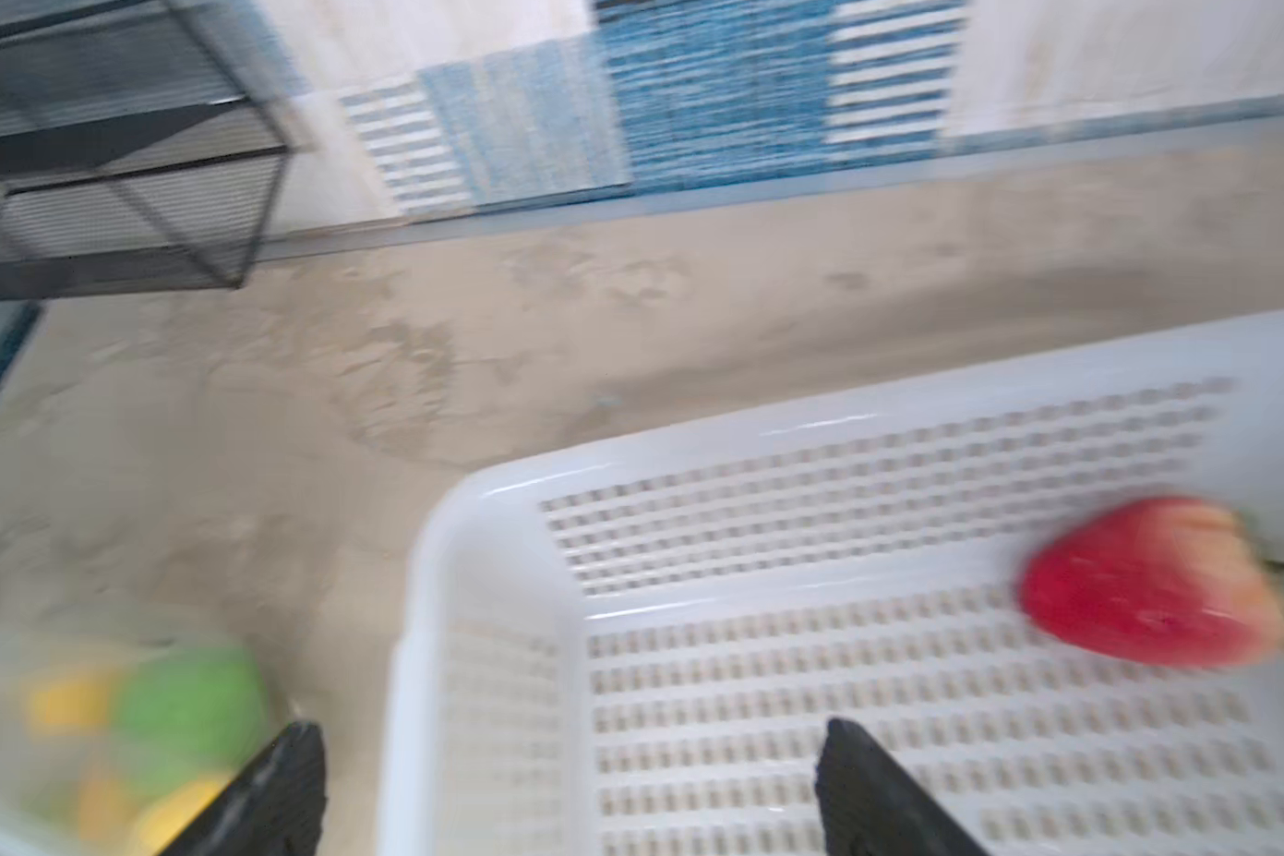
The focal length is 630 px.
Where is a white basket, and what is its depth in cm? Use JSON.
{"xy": [702, 585], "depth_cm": 30.3}
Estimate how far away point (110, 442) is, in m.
0.50
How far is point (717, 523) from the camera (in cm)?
26.6
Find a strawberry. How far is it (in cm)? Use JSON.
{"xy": [1157, 589], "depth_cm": 22.6}
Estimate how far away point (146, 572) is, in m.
0.43
